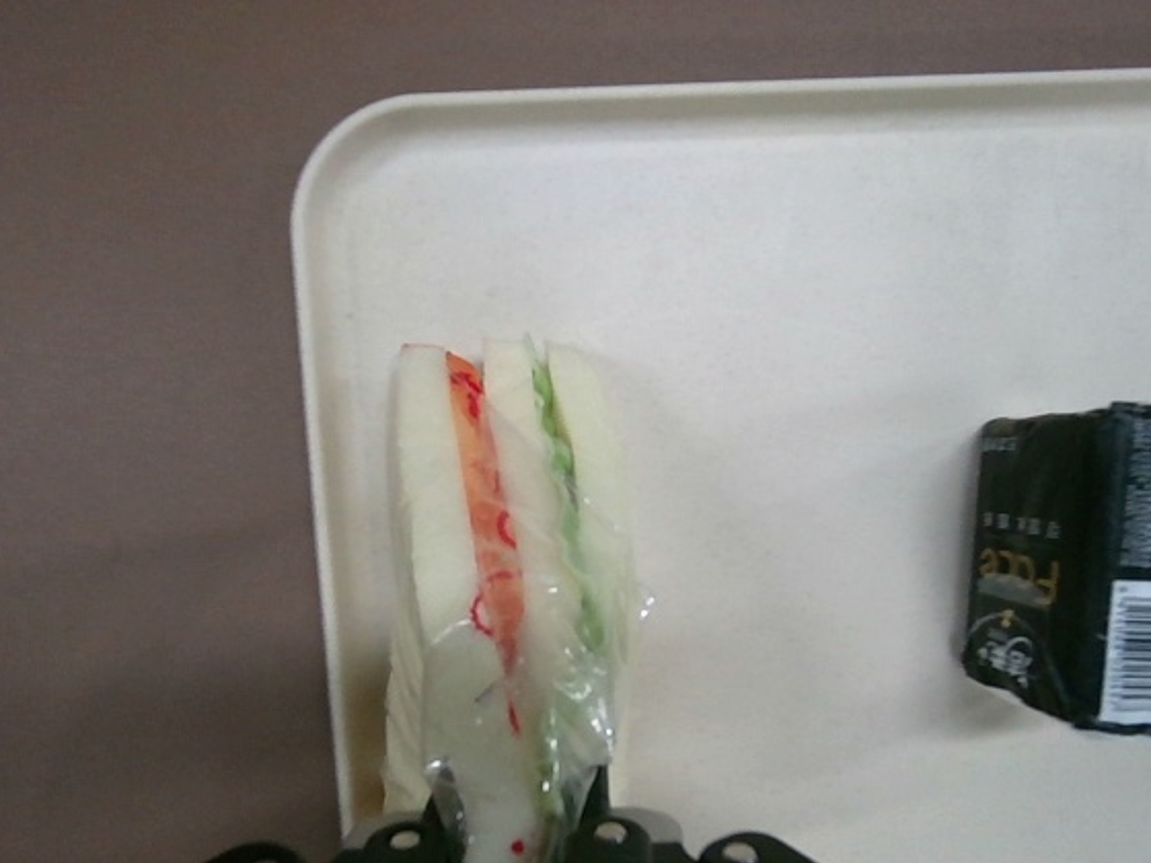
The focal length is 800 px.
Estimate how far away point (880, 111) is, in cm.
21.8
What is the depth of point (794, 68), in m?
0.218
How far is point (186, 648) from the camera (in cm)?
21.5
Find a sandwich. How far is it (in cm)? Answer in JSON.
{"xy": [504, 541], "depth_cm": 15.6}
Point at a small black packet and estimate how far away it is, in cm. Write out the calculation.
Position in the image: (1092, 566)
Edges: (1066, 722), (1098, 409)
Span in the image = √((1098 − 1066)² + (722 − 409)²) = 315 px
Real span ≈ 7.1 cm
Distance = focal length × real span ÷ span in the image = 800 × 7.1 ÷ 315 = 18.0 cm
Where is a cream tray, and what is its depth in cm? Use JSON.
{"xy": [837, 288], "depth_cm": 21.9}
